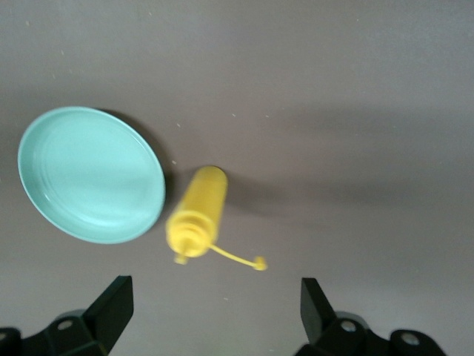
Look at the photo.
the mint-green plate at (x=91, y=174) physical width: 20.1 cm
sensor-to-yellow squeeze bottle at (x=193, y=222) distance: 26.5 cm
